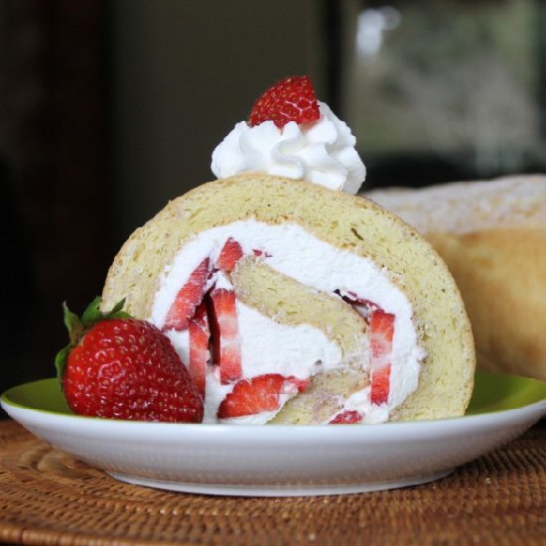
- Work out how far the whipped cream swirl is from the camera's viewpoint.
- around 0.383 meters
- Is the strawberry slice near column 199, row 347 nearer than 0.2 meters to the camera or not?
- no
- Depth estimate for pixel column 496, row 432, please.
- around 0.335 meters
